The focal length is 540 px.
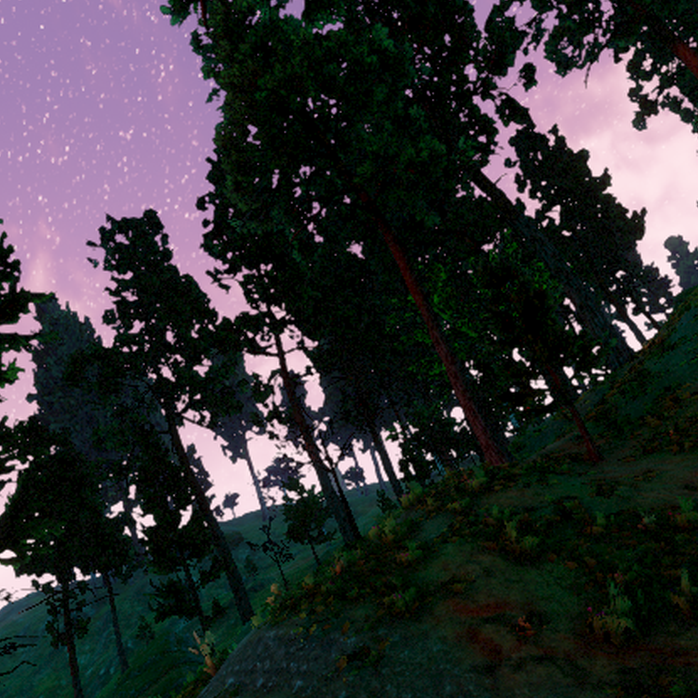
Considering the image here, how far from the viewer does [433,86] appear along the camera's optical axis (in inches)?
1359

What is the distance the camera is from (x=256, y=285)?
3592 centimetres

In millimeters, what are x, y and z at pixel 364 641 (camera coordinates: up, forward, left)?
(-3930, 7074, -198)

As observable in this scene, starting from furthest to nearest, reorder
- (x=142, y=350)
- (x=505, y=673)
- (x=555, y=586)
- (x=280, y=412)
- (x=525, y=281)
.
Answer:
1. (x=142, y=350)
2. (x=280, y=412)
3. (x=525, y=281)
4. (x=555, y=586)
5. (x=505, y=673)

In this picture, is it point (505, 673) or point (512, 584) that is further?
point (512, 584)

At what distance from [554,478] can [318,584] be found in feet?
18.9

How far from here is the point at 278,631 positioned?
8390 mm

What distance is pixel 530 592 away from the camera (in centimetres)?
710

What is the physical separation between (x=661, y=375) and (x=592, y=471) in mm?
6853

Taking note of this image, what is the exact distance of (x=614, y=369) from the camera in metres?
23.9

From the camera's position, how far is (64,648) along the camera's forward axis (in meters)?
68.5

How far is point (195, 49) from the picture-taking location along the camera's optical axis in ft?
76.9

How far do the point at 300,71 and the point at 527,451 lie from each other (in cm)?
1683

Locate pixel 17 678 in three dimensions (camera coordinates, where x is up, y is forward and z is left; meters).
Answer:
(-40.67, 64.75, 40.86)

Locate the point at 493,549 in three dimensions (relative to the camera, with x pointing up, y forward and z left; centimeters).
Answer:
(-315, 834, -226)

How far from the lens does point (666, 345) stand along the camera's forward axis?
62.9 feet

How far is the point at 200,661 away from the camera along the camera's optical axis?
20302 mm

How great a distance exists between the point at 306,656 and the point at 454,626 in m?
2.17

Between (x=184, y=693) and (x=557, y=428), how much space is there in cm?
1763

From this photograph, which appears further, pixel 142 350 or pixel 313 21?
pixel 142 350

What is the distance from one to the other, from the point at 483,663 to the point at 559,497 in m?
4.93

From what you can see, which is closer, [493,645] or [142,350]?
[493,645]

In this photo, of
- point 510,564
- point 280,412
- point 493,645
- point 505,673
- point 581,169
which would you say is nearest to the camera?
point 505,673
